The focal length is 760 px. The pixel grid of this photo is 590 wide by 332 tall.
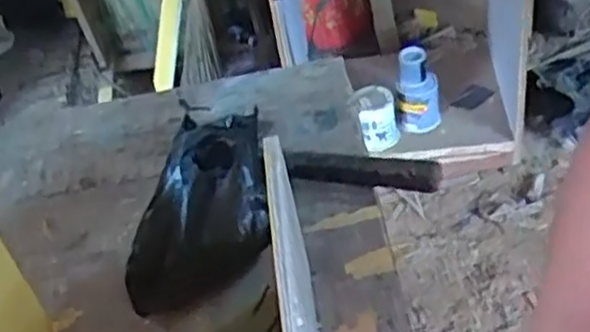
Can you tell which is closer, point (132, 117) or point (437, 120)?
point (132, 117)

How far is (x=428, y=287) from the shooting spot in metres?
1.854

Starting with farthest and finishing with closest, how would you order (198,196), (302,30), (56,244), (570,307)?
(302,30) > (56,244) > (198,196) > (570,307)

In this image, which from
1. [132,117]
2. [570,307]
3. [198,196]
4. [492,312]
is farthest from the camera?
[492,312]

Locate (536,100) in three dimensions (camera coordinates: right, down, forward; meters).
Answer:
(0.674, -0.183, 2.088)

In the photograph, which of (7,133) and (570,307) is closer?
(570,307)

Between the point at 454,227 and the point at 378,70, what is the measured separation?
27.07 inches

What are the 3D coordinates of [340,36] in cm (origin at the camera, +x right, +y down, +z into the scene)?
(15.9, -45.2, 262.8)

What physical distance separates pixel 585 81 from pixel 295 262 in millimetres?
1839

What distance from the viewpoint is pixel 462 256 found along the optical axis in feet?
6.196

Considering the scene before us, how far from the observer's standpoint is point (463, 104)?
2166mm

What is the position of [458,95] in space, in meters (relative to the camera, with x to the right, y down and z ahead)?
(0.468, -0.202, 2.148)

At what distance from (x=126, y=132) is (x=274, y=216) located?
55.7cm

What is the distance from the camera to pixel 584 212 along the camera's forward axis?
481mm

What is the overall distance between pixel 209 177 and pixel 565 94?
5.460ft

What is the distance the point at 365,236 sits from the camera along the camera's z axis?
0.882 metres

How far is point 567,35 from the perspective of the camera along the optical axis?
2497 millimetres

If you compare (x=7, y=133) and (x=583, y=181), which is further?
(x=7, y=133)

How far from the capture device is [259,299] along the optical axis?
834mm

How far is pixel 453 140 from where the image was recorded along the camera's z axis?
7.046 ft

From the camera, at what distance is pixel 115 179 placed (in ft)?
3.497

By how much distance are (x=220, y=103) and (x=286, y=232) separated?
0.537m

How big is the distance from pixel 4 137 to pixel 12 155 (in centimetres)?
5.0
